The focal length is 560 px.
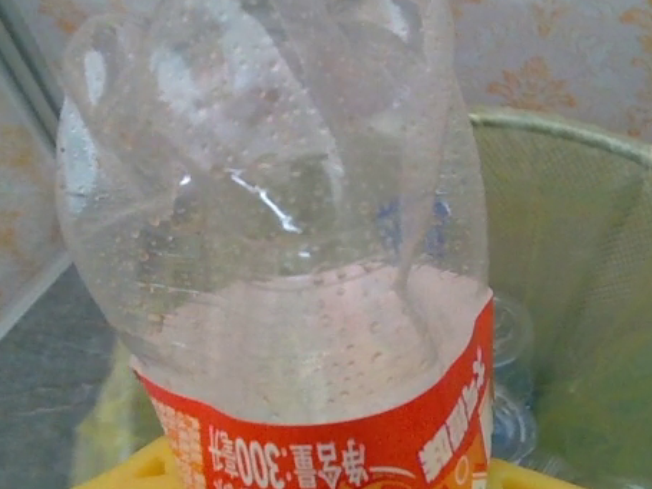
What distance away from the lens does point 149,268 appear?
0.08m

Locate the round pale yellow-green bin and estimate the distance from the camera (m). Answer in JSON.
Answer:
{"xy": [634, 288], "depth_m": 0.252}

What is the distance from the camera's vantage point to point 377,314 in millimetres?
64

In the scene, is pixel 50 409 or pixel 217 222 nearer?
pixel 217 222

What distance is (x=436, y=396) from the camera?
60 mm

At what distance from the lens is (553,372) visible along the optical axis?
0.32m

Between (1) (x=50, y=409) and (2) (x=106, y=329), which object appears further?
(2) (x=106, y=329)

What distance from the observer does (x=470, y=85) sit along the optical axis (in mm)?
399

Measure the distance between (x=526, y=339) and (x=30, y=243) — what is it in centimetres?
58.6

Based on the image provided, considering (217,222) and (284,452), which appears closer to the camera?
(284,452)

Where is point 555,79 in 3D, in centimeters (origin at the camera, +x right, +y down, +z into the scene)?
(15.2, -10.9, 36.8)

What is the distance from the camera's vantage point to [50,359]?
21.61 inches

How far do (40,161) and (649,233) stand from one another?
2.082 feet

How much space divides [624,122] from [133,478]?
1.255 feet

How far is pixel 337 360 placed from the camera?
0.06 metres

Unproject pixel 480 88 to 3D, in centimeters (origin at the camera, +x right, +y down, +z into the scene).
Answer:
(11.0, -11.1, 39.7)

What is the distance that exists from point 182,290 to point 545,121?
0.811 ft

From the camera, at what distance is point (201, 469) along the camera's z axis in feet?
0.20
